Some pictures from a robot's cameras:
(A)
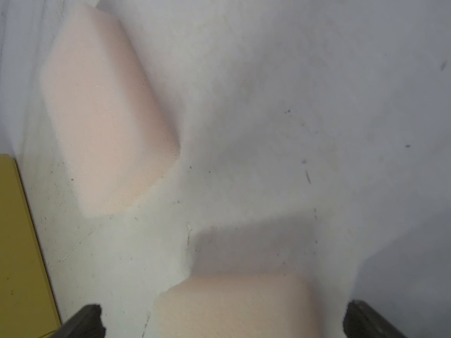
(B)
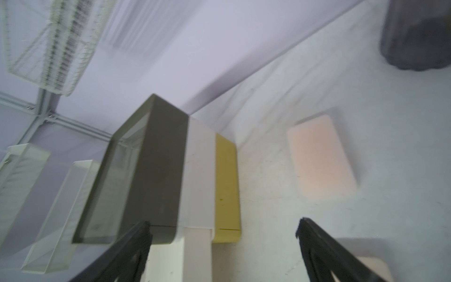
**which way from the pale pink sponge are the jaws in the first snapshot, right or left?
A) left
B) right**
B

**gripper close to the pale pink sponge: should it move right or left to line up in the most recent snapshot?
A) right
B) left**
A

